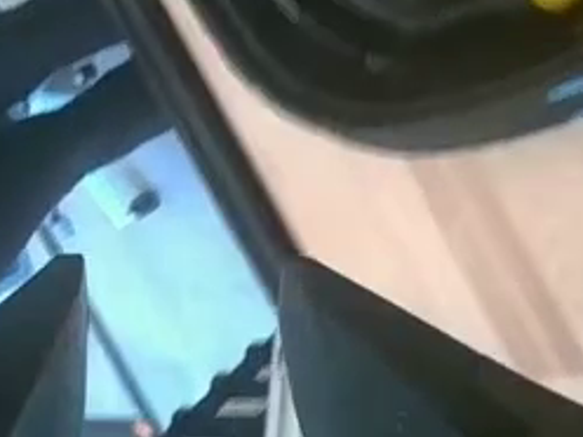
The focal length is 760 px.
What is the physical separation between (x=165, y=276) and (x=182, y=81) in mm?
1373

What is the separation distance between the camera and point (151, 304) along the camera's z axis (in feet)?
5.735

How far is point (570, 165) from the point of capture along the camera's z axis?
0.827 ft

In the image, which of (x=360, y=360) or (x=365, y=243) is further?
(x=365, y=243)

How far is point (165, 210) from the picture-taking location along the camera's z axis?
1.568 meters

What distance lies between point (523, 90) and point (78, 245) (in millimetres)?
1721

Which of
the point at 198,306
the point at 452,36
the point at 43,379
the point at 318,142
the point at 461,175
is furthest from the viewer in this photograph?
the point at 198,306

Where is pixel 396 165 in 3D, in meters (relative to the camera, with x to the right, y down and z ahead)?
(0.036, -0.020, 0.289)

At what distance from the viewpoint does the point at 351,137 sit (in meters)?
0.225

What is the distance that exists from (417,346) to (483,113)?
0.136m

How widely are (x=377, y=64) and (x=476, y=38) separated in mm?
28

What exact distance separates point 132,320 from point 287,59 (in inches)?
65.44

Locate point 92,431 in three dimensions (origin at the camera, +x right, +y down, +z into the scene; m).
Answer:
(-0.579, 0.623, 2.192)

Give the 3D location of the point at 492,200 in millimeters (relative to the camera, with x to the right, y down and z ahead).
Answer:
(65, -6, 273)

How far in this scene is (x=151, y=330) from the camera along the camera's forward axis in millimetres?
1791

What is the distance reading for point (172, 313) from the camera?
1.712 meters

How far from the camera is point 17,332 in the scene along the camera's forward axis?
0.245ft

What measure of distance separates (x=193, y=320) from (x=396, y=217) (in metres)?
1.418

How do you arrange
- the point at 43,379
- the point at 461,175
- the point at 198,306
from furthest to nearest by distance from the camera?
the point at 198,306
the point at 461,175
the point at 43,379

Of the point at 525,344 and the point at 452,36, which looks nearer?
the point at 452,36

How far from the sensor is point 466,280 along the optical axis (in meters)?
0.295

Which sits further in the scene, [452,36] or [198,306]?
[198,306]

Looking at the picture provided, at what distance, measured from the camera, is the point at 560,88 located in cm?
19.1
